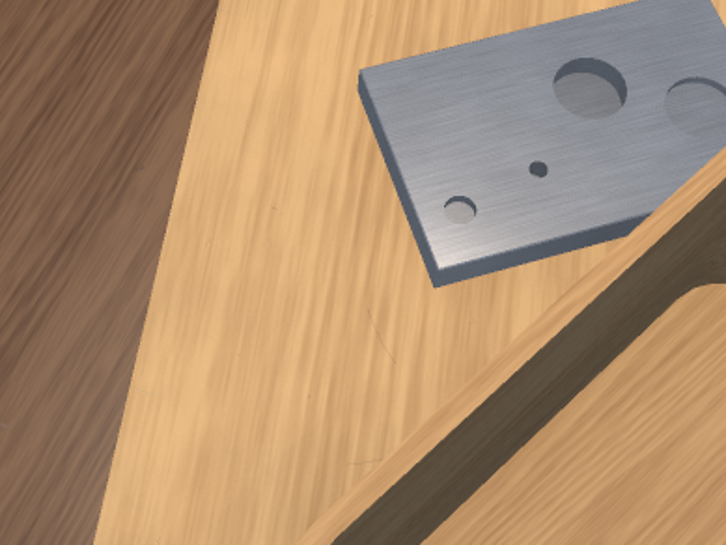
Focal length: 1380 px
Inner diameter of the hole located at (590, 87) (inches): 1.0
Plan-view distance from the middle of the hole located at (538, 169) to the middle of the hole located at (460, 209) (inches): 1.2
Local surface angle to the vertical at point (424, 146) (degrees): 90
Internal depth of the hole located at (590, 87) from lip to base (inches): 0.4
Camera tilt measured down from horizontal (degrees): 64
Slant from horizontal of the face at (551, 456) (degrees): 0
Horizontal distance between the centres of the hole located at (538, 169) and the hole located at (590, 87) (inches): 1.5
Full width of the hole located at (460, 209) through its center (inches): 0.4
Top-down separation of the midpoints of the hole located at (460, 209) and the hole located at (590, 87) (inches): 2.7
